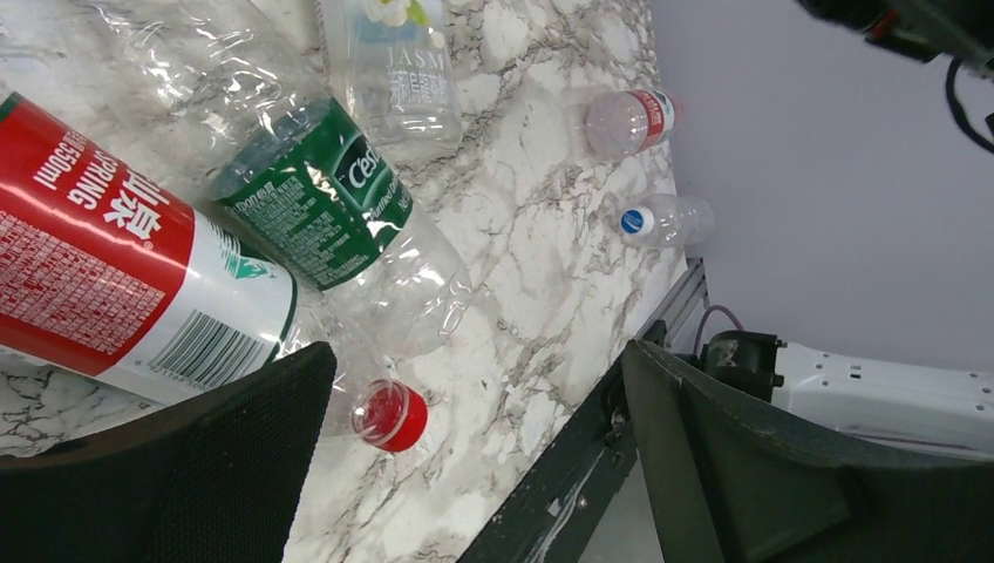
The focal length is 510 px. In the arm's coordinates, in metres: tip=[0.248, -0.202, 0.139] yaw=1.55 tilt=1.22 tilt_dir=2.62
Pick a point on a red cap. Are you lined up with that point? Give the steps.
Red cap: pixel (402, 422)
Where the gripper would land, going straight down: (248, 345)
Error right in the picture: about 0.052 m
Error up in the picture: about -0.036 m
Picture right, in the arm's axes = (cos(yaw), sin(yaw)) = (cos(1.55), sin(1.55)) = (0.021, 1.000)
Picture up, in the arm's axes = (-sin(yaw), cos(yaw)) = (-1.000, 0.021)
Move = error right * picture right + error up * picture up = 0.052 * (0.021, 1.000) + (-0.036) * (-1.000, 0.021) = (0.037, 0.051) m
Target = tip + move = (0.248, -0.202) + (0.037, 0.051) = (0.285, -0.151) m
Distance to move = sqrt(0.037^2 + 0.051^2) = 0.063 m
Lined up (within 0.02 m)? 0.063 >= 0.02, so no
